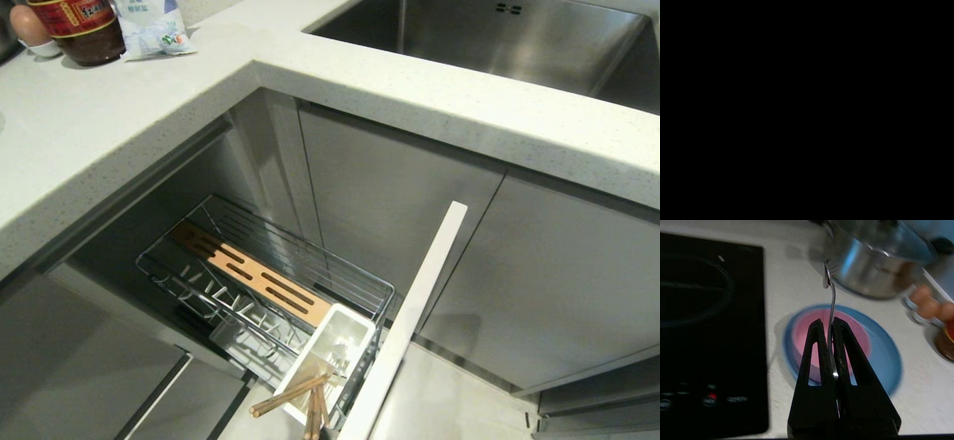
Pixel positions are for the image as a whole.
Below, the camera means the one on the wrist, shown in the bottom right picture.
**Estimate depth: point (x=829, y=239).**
476 millimeters, roughly.

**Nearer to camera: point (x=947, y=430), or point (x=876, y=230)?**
The nearer one is point (x=947, y=430).

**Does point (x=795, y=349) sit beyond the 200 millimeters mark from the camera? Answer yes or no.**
Yes.

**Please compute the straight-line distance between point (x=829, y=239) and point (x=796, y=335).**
roughly 275 millimeters

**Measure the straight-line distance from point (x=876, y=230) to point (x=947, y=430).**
My estimate is 482 millimeters.

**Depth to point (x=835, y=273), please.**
Approximately 491 millimeters.

